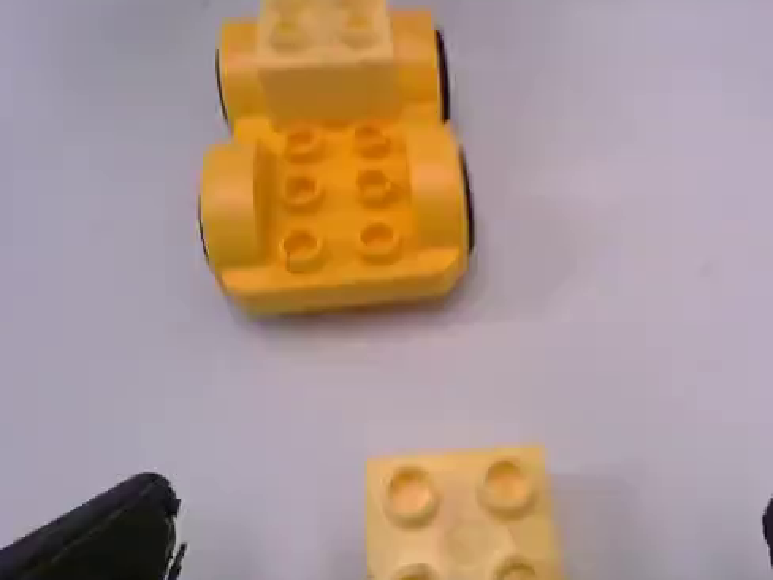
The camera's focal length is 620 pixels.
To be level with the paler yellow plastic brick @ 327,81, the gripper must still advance 0.089m.
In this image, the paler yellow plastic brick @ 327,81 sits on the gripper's left.
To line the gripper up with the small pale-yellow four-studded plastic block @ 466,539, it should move 0.001m to the left and 0.014m down.
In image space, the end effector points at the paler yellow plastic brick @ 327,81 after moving up.
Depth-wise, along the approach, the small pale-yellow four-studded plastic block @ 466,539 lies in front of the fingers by 0.006m.
